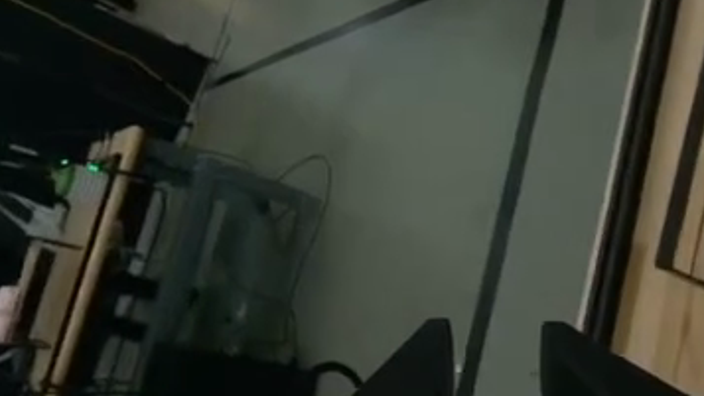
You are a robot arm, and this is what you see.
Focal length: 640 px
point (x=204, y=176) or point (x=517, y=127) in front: Point (x=517, y=127)
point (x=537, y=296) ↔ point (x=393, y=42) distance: 1.48 meters
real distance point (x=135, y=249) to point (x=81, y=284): 0.47 meters
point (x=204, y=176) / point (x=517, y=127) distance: 1.31 meters
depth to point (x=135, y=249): 2.77 meters
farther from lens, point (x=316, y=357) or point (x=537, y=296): Point (x=316, y=357)
